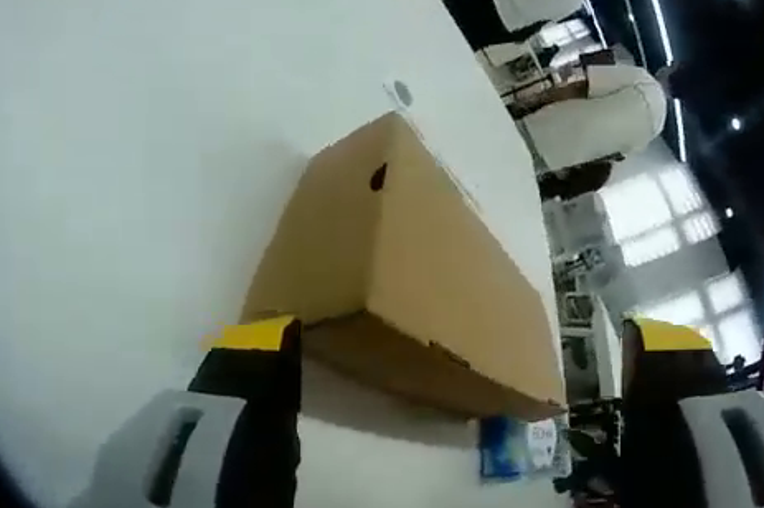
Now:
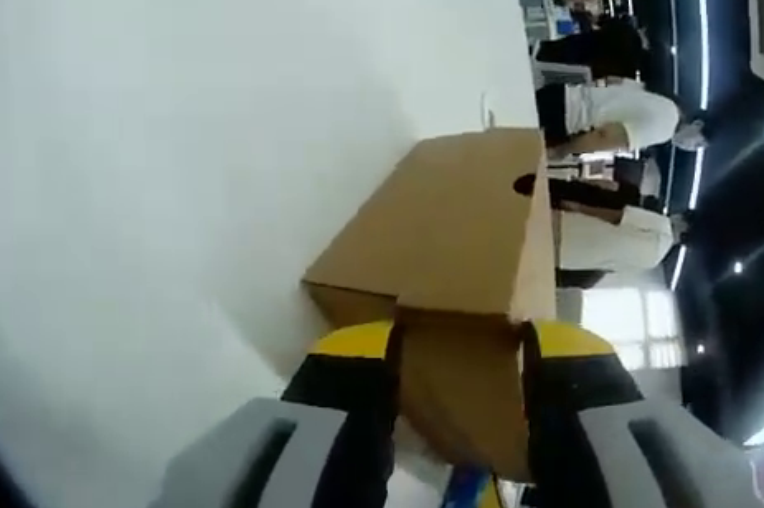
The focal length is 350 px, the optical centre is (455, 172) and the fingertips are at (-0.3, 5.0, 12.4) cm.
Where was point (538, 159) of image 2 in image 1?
[391, 145]
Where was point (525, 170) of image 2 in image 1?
[378, 164]
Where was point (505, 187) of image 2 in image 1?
[364, 187]
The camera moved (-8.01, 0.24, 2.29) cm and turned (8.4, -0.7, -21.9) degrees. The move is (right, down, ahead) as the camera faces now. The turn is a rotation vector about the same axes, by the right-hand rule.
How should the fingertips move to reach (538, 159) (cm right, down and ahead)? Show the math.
Same point in image 1: (391, 145)
Lens distortion: small
With the camera's turn undone = (391, 145) rotated by (-8.4, 0.7, 21.9) degrees = (401, 174)
Disparity in x = 401 − 538 = -137 px
Pixels from centre = 401 − 455 = -54 px
Depth = (focal length × move right − pixels from centre × move ahead) / disparity = (350 × (-8.01) − (-54) × 2.29) / (-137) = (-2803.5 − (-123.66)) / (-137) = -2679.84 / (-137) = 19.6 cm
Right of the camera = (x − centre x) × depth / focal length = (538 − 455) × 19.6 / 350 = 4.6 cm
Down from the camera = (y − centre y) × depth / focal length = (159 − 172) × 19.6 / 350 = -0.7 cm
Offset = (right, down, depth) − fingertips = (4.6, -0.7, 19.6) − (-0.3, 5.0, 12.4) = (4.9, -5.7, 7.2) cm
Between the fingers? no
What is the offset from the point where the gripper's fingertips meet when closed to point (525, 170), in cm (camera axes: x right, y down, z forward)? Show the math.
Same point in image 1: (378, 164)
Lens distortion: small
With the camera's turn undone = (378, 164) rotated by (-8.4, 0.7, 21.9) degrees = (381, 187)
Disparity in x = 381 − 525 = -144 px
Pixels from centre = 381 − 455 = -74 px
Depth = (focal length × move right − pixels from centre × move ahead) / disparity = (350 × (-8.01) − (-74) × 2.29) / (-144) = (-2803.5 − (-169.46)) / (-144) = -2634.04 / (-144) = 18.3 cm
Right of the camera = (x − centre x) × depth / focal length = (525 − 455) × 18.3 / 350 = 3.7 cm
Down from the camera = (y − centre y) × depth / focal length = (170 − 172) × 18.3 / 350 = -0.1 cm
Offset = (right, down, depth) − fingertips = (3.7, -0.1, 18.3) − (-0.3, 5.0, 12.4) = (4.0, -5.1, 5.9) cm
Between the fingers? no
